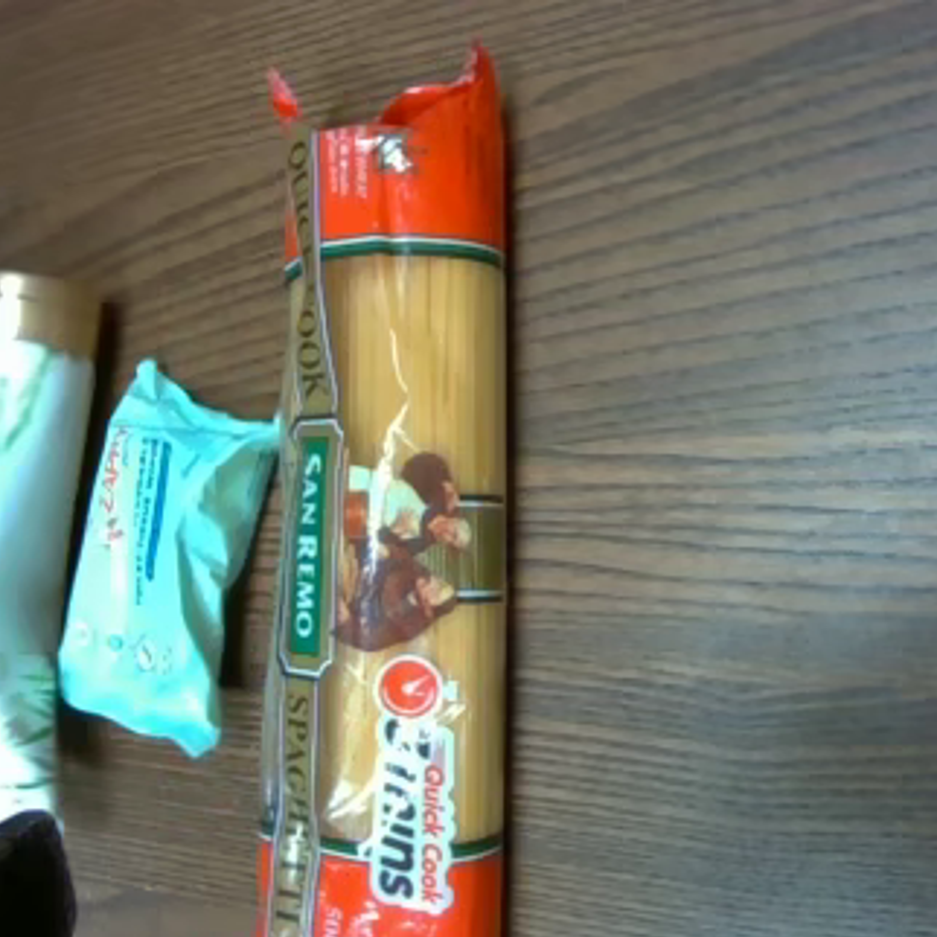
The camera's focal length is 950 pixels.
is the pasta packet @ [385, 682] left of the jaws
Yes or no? yes
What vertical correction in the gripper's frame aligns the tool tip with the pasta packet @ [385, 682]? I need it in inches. 3.6 in down
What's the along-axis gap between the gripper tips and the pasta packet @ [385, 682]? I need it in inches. ~6.5 in
